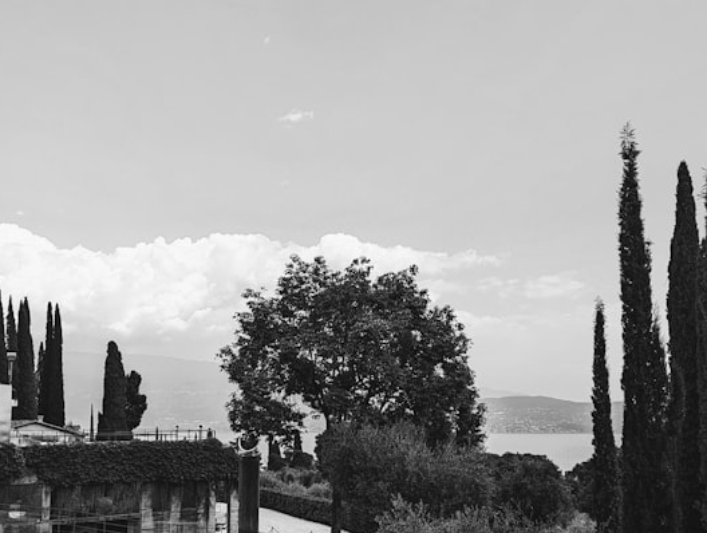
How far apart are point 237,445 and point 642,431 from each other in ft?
60.7

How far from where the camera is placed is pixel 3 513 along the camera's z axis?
107ft

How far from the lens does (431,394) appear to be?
34.7 meters

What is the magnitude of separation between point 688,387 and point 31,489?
26.4m

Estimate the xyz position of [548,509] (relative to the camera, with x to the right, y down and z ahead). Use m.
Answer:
(9.46, 11.86, 39.16)

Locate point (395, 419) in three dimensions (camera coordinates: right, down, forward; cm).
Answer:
(178, 656, 3441)

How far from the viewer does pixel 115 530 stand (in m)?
34.8

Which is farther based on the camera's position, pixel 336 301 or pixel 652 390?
pixel 336 301

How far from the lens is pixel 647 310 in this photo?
26.5 meters

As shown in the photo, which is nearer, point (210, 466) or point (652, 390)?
point (652, 390)

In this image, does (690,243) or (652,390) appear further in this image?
(690,243)

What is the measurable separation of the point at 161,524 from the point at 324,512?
15.4 metres

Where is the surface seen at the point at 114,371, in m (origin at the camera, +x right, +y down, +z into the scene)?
(-18.58, 8.24, 62.63)

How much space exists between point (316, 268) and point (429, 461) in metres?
11.0

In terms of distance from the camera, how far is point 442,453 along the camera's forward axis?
1249 inches

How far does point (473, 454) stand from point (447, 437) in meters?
3.34

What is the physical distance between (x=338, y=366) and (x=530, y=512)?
39.3 feet

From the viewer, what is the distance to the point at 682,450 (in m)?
29.0

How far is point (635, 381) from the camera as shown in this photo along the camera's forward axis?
2518cm

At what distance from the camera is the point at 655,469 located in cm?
2328

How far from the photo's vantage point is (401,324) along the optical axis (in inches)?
1365
